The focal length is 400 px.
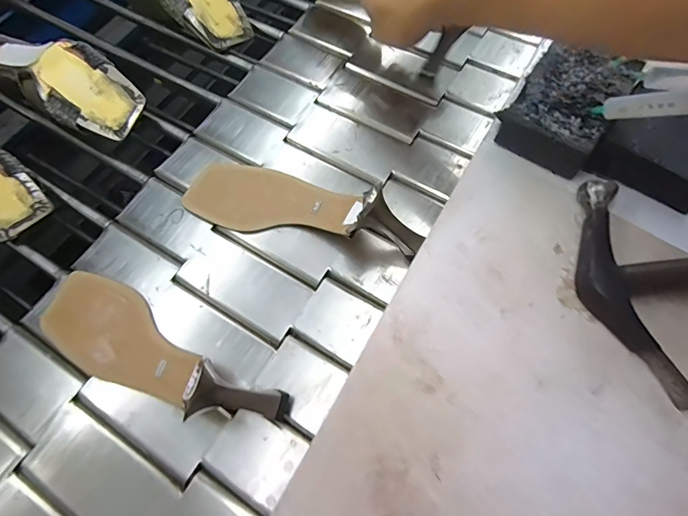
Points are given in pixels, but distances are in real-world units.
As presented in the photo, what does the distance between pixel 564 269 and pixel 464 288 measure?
0.083 m

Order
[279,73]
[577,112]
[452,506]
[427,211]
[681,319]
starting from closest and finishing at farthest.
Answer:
[452,506] → [681,319] → [577,112] → [427,211] → [279,73]

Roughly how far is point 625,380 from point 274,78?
464 millimetres

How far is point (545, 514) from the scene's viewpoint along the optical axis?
25.4 centimetres

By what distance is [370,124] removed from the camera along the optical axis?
0.457 metres

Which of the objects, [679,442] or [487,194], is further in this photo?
[487,194]

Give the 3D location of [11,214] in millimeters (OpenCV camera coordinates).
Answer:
(-330, -44, 401)

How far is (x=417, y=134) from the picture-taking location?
446mm

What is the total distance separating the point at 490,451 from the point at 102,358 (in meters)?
0.324

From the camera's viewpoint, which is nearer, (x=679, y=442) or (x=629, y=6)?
(x=629, y=6)

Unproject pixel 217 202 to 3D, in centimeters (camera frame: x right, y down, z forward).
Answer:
(-12.8, -5.6, 41.1)

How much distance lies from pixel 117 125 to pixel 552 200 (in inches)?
17.38

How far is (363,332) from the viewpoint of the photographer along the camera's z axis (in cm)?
35.9

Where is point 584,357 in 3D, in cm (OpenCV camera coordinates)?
(17.5, 7.2, 29.5)

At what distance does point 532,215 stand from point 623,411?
0.160m

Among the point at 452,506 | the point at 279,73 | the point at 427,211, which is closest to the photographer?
the point at 452,506

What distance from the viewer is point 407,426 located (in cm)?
27.9

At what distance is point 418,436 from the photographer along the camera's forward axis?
0.276 metres

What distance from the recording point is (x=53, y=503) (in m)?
0.315

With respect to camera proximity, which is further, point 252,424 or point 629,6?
point 252,424

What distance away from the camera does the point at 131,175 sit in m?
0.438

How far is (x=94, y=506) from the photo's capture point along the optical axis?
1.033 ft

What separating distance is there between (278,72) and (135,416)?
1.321ft
